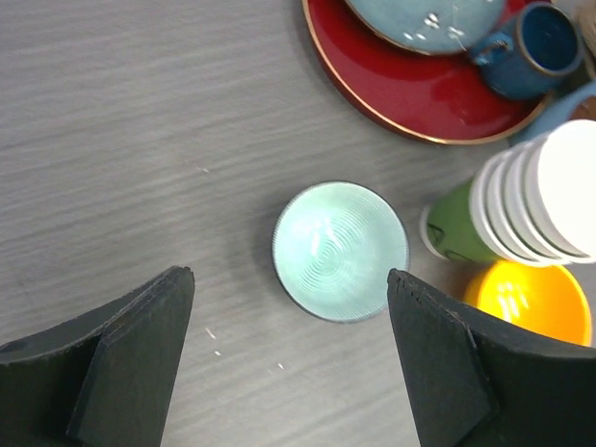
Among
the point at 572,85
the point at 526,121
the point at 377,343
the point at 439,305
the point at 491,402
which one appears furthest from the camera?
the point at 572,85

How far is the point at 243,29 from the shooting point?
1.243 feet

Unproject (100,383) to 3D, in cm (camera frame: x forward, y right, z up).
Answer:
(7.7, -4.1, -3.3)

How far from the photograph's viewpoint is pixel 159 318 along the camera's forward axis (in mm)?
111

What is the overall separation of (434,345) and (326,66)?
0.326 m

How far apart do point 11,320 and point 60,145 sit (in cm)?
14.7

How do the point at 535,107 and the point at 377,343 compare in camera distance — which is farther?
the point at 535,107

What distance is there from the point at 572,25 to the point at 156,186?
1.438 ft

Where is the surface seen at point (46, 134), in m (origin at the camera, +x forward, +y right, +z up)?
(0.322, -0.216, 0.077)

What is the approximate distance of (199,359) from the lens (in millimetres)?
314

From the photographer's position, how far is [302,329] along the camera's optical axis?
336 mm

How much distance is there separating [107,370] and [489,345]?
0.079 metres

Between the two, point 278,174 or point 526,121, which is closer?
point 278,174

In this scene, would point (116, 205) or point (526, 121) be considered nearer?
point (116, 205)

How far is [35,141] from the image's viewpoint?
1.048 ft

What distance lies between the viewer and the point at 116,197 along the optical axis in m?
0.325

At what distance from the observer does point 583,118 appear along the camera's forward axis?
340mm

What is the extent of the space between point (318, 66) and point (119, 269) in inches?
10.69

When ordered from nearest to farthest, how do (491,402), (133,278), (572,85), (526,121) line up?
(491,402) → (133,278) → (526,121) → (572,85)

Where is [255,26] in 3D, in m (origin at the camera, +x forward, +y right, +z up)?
(0.382, -0.043, 0.199)

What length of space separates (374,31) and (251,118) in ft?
0.492

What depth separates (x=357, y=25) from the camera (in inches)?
15.74

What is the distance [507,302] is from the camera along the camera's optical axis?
0.356 m
